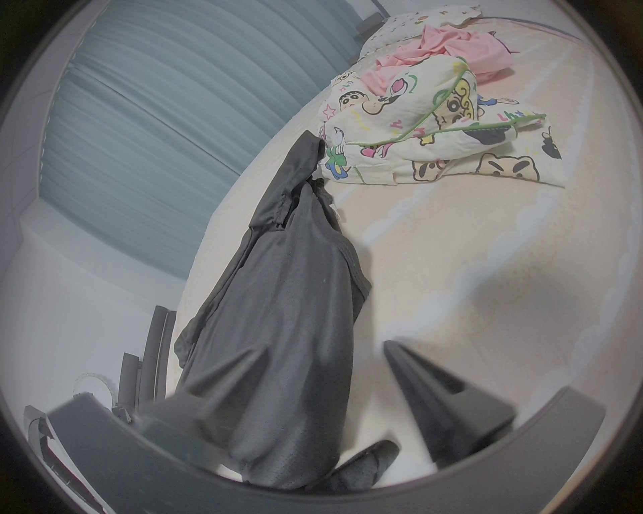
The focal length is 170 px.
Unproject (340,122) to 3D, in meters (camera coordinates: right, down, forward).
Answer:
(0.022, -0.150, 0.163)

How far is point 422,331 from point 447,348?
0.057 ft

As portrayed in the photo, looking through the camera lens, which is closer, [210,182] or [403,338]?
[403,338]

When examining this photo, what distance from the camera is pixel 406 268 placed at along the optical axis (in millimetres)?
112

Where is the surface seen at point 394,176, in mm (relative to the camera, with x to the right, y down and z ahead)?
(65, -72, 139)

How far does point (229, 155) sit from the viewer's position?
1.24 m

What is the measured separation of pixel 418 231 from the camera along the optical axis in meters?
0.12

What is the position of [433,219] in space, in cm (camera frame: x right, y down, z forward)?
(8.2, -2.7, 11.1)

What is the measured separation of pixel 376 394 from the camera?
8.6cm

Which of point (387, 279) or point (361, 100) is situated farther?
point (361, 100)

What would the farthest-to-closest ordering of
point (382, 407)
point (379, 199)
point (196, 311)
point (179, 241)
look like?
point (179, 241), point (196, 311), point (379, 199), point (382, 407)

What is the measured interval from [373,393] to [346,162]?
19.6cm

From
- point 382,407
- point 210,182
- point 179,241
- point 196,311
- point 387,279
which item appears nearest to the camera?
point 382,407

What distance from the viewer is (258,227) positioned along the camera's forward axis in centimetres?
25.3

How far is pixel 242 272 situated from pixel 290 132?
2.137 ft

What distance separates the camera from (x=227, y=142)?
1.15m

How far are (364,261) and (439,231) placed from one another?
0.06m

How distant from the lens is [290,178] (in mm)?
211

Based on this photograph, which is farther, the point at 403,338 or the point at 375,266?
the point at 375,266

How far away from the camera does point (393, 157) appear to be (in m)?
0.13

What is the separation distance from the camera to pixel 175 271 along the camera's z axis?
1886mm

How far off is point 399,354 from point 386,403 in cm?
3.3

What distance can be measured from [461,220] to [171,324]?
7.979 feet
